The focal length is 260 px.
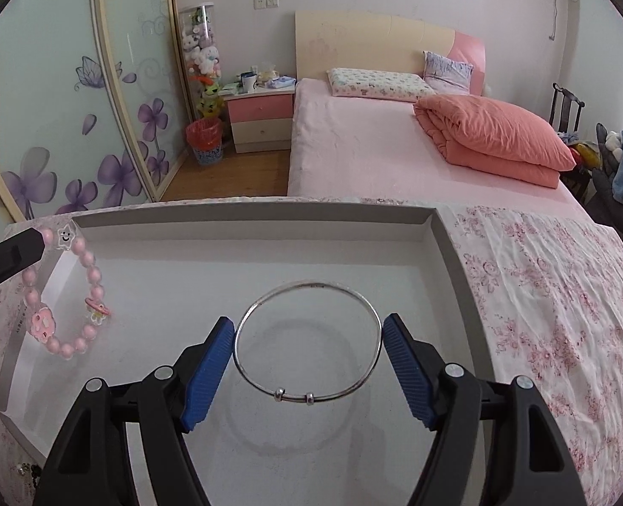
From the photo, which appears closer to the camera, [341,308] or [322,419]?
[322,419]

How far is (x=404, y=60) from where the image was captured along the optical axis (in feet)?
4.66

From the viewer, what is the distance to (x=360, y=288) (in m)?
0.16

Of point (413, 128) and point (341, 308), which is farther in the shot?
point (413, 128)

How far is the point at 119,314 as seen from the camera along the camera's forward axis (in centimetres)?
14.8

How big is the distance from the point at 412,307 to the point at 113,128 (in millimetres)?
1476

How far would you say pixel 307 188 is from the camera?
29.33 inches

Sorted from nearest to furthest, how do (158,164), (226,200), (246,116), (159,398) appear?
(159,398) < (226,200) < (158,164) < (246,116)

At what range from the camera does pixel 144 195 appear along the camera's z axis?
130.4 cm

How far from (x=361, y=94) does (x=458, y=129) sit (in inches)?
29.72

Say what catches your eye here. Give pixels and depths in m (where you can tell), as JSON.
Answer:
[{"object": "thin silver bangle", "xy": [305, 288]}, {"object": "white tray", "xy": [446, 249], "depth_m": 0.153}, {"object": "pink bead bracelet", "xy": [66, 298]}]

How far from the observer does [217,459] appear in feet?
0.32

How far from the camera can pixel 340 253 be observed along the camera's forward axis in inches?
7.12

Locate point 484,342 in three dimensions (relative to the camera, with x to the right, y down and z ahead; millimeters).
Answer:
(87, 45, 106)

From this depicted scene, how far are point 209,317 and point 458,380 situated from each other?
0.14 metres

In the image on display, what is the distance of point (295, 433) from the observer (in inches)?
4.27

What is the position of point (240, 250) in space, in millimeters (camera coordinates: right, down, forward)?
(-51, -2, 183)

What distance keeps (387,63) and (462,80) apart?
57.8 cm
